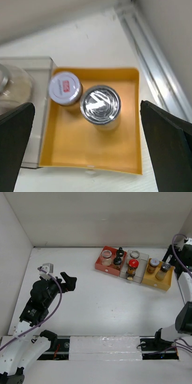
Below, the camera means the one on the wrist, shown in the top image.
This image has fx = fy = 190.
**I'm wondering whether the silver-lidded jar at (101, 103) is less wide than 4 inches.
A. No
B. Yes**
B

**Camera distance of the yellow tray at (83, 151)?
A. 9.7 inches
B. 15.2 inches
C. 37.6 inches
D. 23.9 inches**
B

